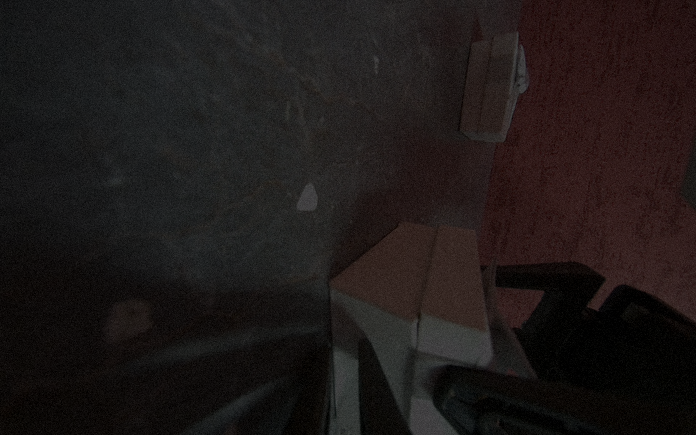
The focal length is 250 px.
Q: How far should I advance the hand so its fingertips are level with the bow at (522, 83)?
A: approximately 19.3 centimetres
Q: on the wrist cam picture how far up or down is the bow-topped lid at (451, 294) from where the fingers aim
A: up: 2.7 centimetres
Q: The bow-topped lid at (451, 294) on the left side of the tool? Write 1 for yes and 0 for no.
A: 0
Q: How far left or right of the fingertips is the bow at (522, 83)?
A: right: 16.5 centimetres
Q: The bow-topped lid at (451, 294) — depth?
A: approximately 8.4 centimetres
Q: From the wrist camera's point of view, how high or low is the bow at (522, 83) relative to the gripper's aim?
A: up: 8.8 centimetres
